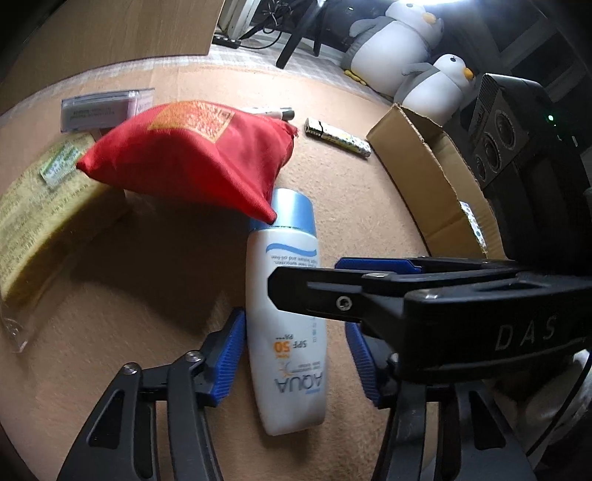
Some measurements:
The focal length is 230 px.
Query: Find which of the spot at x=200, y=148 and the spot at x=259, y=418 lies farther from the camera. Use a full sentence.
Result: Comparing how far the spot at x=200, y=148 and the spot at x=259, y=418 are from the camera, the farther is the spot at x=259, y=418.
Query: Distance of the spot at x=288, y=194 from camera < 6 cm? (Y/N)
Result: N.
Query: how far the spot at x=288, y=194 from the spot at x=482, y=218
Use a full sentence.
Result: The 3D distance between the spot at x=288, y=194 and the spot at x=482, y=218 comes to 34.4 cm.
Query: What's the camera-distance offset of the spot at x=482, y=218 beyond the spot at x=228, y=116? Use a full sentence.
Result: The camera's distance to the spot at x=482, y=218 is greater than its distance to the spot at x=228, y=116 by 18.8 cm.
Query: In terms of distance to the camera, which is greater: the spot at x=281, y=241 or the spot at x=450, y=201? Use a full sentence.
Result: Ranking the spot at x=281, y=241 and the spot at x=450, y=201 by depth, the farther comes out as the spot at x=450, y=201.
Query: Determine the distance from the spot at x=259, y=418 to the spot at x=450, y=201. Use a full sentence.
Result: Taking depth into account, the spot at x=259, y=418 and the spot at x=450, y=201 are 24.9 cm apart.
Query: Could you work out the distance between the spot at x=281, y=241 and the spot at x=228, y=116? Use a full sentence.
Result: Going straight from the spot at x=281, y=241 to the spot at x=228, y=116 covers 7.2 cm.
